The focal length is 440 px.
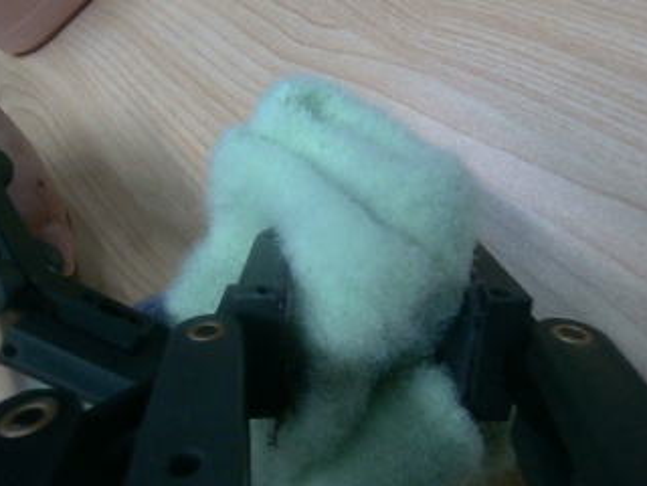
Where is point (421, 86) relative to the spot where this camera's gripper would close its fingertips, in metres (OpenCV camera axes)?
(0.024, -0.057, 0.028)

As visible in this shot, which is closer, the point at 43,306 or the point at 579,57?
the point at 43,306

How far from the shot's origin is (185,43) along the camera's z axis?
0.199m

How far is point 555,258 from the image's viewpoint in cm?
10.6

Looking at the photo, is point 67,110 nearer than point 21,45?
Yes

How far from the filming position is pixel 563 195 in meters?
0.111

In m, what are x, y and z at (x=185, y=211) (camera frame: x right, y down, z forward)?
(-0.050, -0.011, 0.157)

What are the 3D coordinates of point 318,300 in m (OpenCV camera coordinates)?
(-0.001, 0.010, 0.075)

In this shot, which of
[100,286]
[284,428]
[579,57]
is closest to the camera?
[284,428]

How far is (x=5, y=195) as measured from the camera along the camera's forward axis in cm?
7.7

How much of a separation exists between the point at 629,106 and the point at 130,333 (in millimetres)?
130

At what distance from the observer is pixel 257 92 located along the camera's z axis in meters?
0.168

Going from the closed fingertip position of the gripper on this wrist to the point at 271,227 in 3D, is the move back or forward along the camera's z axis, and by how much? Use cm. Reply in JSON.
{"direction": "back", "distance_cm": 2.6}

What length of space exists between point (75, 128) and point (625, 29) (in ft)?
0.712

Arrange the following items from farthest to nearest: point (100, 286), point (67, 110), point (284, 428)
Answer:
point (67, 110)
point (100, 286)
point (284, 428)

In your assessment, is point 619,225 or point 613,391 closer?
point 613,391

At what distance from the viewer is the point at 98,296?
0.082 meters

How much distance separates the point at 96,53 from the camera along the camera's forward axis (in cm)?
22.5

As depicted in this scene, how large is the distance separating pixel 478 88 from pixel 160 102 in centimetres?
13.0

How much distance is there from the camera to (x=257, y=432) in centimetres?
8.0

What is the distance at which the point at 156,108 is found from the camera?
18.7 cm

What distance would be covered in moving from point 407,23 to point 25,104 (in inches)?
8.06

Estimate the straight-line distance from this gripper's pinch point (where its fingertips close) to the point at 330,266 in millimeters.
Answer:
38

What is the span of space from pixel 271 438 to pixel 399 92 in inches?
4.37

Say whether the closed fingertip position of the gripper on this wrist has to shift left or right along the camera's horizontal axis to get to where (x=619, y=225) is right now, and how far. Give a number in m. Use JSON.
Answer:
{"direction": "right", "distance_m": 0.062}

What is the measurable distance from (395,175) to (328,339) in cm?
3.1

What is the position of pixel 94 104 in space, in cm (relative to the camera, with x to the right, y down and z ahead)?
(-10.9, -6.6, 20.7)
